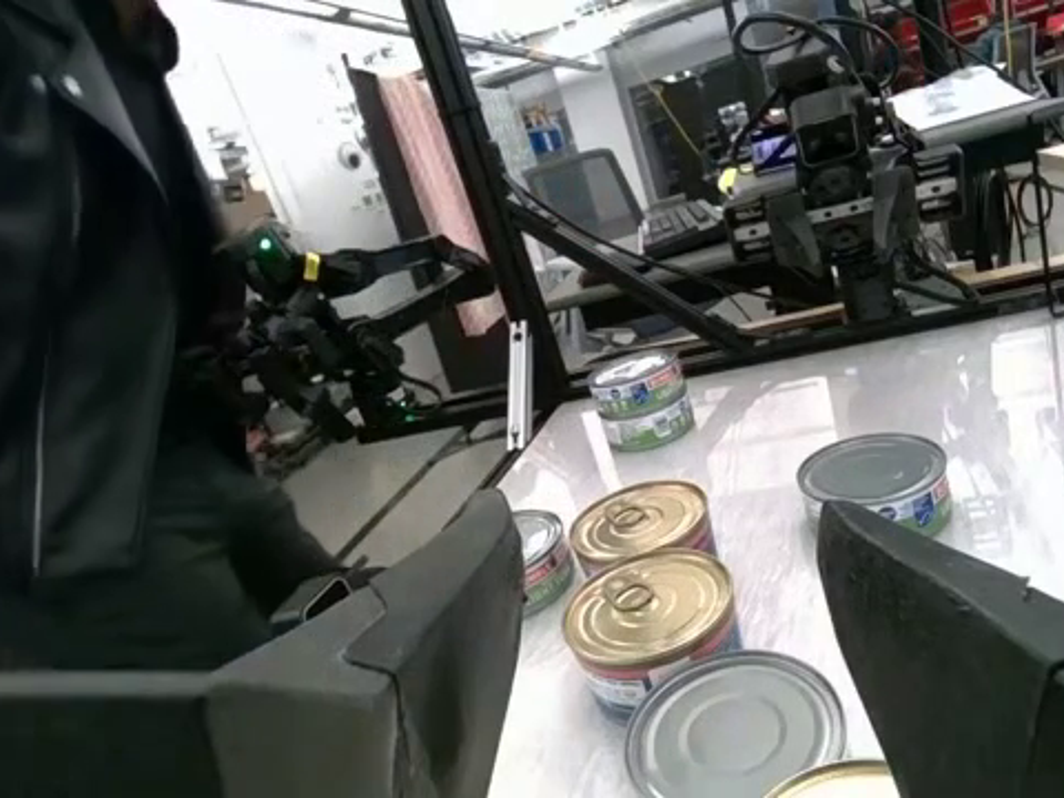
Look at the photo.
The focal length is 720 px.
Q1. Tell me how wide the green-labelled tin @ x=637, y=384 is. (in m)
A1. 0.05

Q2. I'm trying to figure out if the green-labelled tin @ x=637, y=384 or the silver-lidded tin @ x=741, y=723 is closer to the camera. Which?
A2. silver-lidded tin

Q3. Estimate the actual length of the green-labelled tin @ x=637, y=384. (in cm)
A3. 8

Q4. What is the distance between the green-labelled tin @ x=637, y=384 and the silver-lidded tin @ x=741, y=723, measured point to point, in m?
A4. 0.37

